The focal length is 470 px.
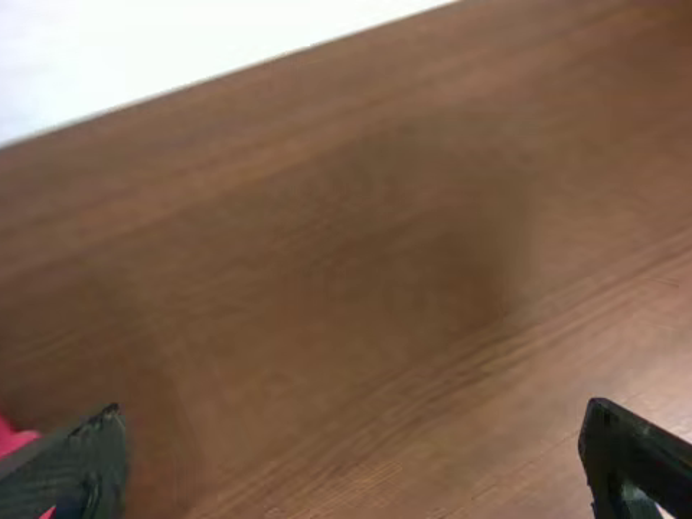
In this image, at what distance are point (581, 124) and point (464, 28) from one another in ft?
0.621

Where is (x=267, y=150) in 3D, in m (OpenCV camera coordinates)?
(-0.079, -0.111, 0.479)

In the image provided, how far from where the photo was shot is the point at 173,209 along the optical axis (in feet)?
1.457

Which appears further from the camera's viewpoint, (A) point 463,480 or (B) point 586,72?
(B) point 586,72

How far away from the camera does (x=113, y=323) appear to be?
0.393m

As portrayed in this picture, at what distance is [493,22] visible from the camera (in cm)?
58.3

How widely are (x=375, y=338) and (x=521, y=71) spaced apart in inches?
14.70

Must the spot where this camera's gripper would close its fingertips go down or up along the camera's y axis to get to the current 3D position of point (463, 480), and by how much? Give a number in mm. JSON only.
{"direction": "down", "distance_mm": 134}

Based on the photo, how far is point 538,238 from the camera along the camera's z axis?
0.448 m

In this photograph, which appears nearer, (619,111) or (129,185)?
(129,185)

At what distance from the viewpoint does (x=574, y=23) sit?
0.590m

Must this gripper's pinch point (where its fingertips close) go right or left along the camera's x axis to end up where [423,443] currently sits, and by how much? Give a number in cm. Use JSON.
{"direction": "right", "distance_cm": 5.9}

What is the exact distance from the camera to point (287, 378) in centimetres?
38.0

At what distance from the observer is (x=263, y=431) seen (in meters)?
0.361

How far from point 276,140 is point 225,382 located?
0.812 feet

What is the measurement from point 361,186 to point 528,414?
25.5 centimetres

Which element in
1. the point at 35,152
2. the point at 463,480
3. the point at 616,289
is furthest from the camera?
the point at 35,152

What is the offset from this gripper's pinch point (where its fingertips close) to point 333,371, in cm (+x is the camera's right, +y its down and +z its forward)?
(-1.1, 5.7, 28.8)

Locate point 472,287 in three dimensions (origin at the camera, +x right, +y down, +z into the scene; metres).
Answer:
(0.114, 0.025, 0.421)

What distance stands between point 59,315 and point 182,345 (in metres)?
0.108

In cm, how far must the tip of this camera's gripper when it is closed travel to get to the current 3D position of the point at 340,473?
28.5

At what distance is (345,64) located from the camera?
53.8cm

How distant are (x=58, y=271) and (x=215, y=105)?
8.88 inches

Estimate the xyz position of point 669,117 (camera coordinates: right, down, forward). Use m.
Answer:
(0.374, -0.164, 0.526)

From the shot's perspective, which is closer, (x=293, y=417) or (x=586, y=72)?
(x=293, y=417)

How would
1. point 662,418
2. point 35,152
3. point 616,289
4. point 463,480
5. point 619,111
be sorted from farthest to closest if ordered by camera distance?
point 619,111 > point 35,152 > point 616,289 > point 662,418 > point 463,480

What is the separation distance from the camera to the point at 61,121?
48.0 cm
